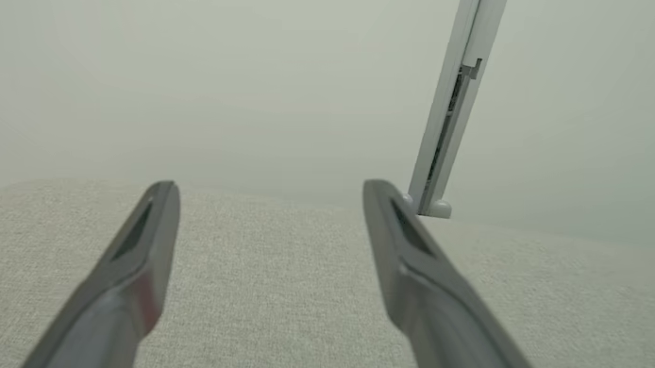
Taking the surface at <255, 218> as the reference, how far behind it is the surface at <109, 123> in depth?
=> about 0.313 metres
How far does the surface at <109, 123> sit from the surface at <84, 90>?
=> about 0.066 metres
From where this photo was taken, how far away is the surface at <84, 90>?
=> about 0.733 metres
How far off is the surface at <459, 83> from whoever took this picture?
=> about 0.798 metres
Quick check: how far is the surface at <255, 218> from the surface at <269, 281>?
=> about 0.103 metres
